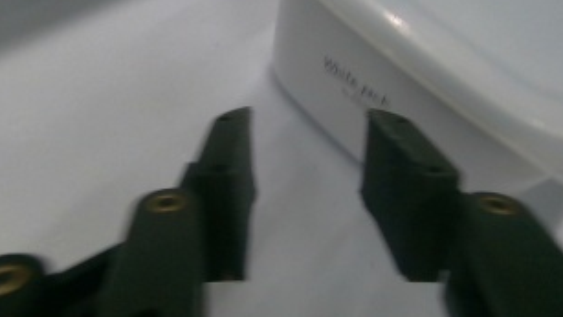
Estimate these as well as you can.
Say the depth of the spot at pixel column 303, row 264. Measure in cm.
12.8 cm
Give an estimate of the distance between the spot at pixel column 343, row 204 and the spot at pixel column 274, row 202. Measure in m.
0.025 m
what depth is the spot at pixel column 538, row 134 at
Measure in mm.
93 mm
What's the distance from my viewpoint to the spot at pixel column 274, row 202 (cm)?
13.7 cm
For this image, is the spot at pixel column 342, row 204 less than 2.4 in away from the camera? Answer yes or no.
No
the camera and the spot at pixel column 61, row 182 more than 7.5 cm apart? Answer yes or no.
Yes
